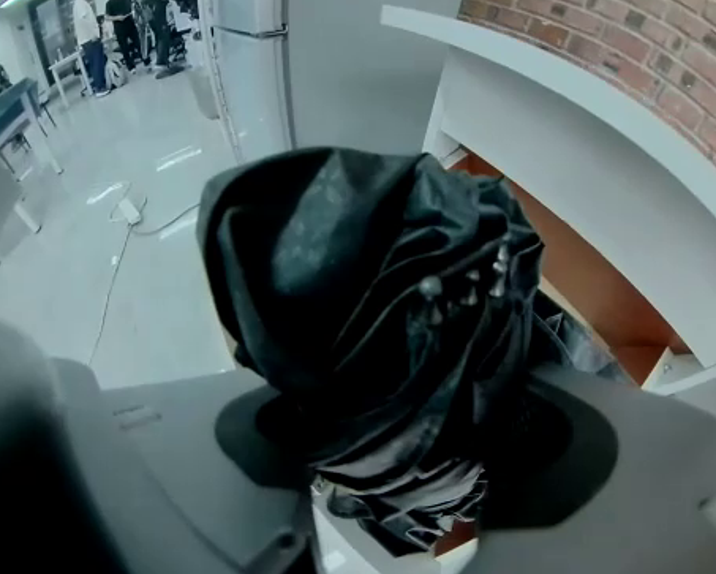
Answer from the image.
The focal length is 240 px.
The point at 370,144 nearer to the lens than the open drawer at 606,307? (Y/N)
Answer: N
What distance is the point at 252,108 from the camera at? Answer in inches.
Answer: 17.2 inches
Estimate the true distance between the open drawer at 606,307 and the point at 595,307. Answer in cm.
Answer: 1.4 centimetres
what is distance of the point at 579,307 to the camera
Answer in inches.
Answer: 8.1 inches
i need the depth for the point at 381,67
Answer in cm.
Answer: 41.9 centimetres
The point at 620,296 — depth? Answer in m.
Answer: 0.147 metres
